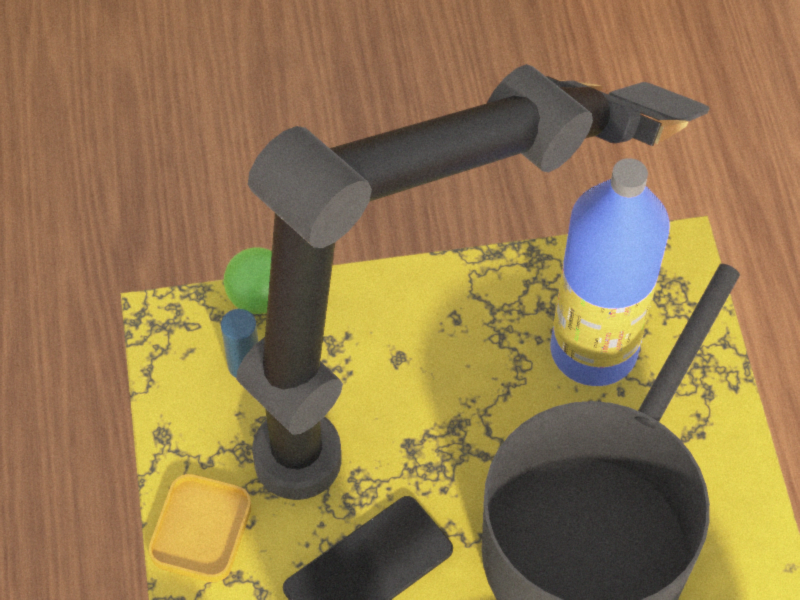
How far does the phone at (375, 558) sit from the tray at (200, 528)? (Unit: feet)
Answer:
About 0.6 ft
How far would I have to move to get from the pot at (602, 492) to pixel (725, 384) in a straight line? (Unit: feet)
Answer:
About 0.6 ft
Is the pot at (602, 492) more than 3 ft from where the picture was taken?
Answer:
Yep
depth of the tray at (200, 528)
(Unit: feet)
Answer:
About 5.5 ft
